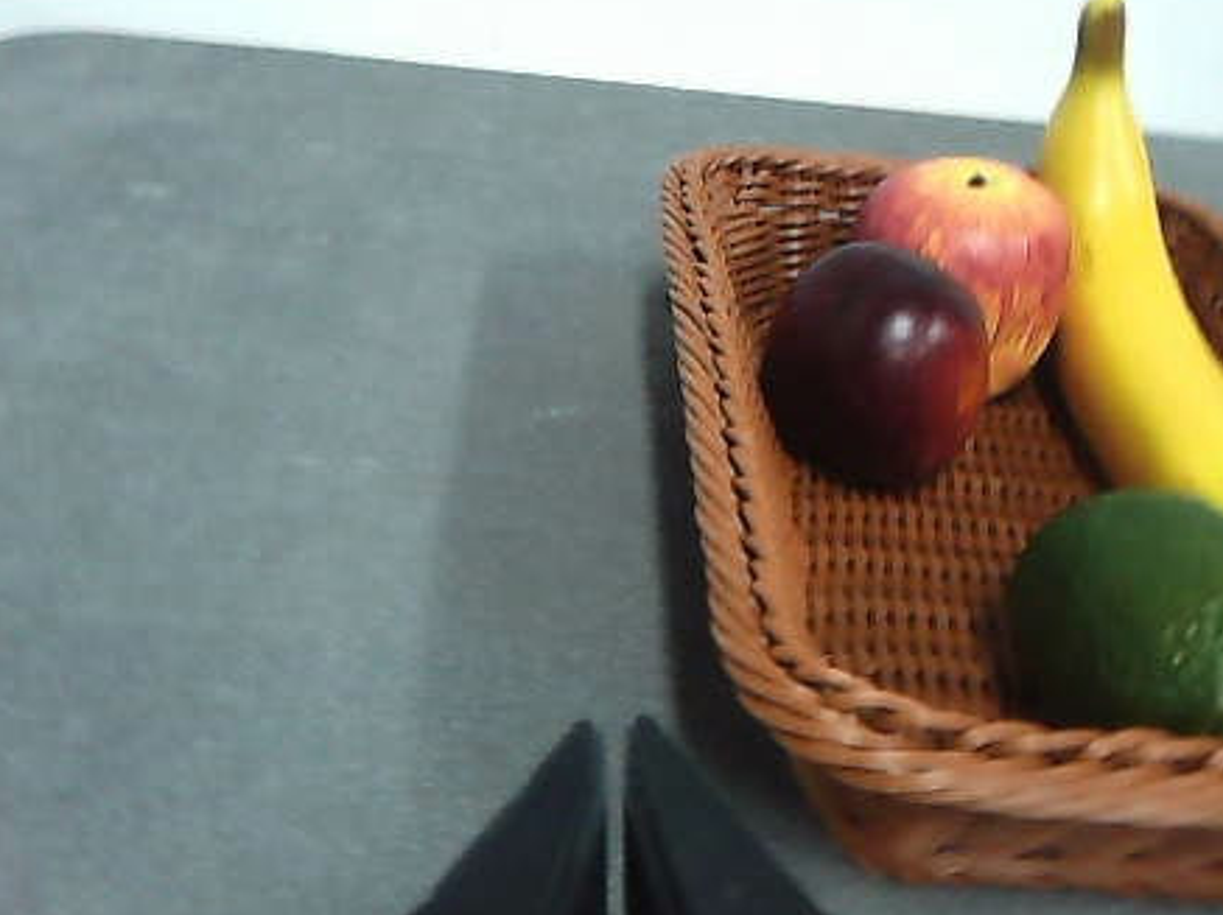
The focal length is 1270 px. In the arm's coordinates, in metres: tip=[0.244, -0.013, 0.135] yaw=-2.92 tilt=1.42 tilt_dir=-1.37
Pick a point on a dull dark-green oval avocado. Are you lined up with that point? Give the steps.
Dull dark-green oval avocado: at (1171, 616)
Going straight down, the gripper lands: below the picture
Gap right in the picture ≈ 0.112 m
Gap up in the picture ≈ 0.106 m
Picture right, in the arm's axes = (cos(yaw), sin(yaw)) = (cos(-2.92), sin(-2.92)) = (-0.976, -0.220)
Picture up, in the arm's axes = (-sin(yaw), cos(yaw)) = (0.220, -0.976)
Move = gap right · picture right + gap up · picture up = 0.112 · (-0.976, -0.220) + 0.106 · (0.220, -0.976) = (-0.086, -0.128) m
Goal = tip + move = (0.244, -0.013) + (-0.086, -0.128) = (0.158, -0.141) m
Length of the move = √((-0.086)² + (-0.128)²) = 0.154 m
Lined up (within 0.02 m)? 0.154 ≥ 0.02, so no
